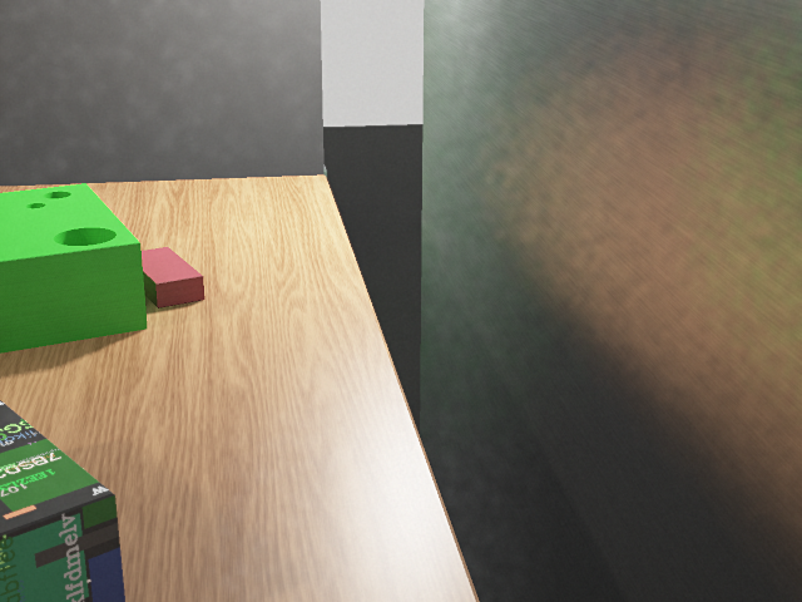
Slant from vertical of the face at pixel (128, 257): 0 degrees
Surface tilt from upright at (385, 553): 90 degrees
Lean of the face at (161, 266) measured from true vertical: 90 degrees
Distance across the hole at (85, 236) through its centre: 0.038 m
